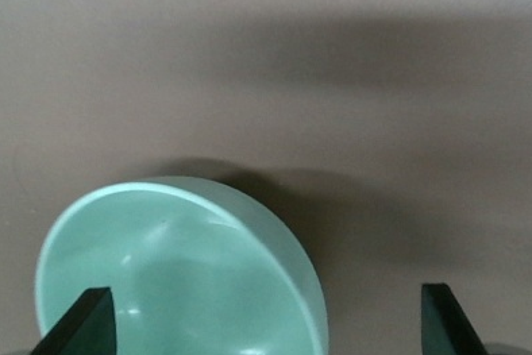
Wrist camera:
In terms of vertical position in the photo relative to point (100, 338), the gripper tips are further up.
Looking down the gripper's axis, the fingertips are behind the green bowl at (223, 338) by 89 mm.
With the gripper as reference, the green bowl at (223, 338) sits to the left.
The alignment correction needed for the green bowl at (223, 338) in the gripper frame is 28 mm to the left and 67 mm down.
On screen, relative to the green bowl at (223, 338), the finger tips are higher.
